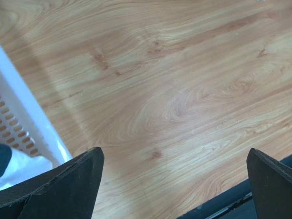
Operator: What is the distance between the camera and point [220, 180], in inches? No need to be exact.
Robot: 17 in
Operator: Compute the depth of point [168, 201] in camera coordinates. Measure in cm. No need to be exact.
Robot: 42 cm
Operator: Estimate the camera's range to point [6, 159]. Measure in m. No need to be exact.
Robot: 0.30 m
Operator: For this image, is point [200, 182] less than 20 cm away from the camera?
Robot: Nope
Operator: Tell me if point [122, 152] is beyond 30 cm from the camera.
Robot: Yep
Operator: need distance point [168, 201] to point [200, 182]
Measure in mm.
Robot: 63 mm
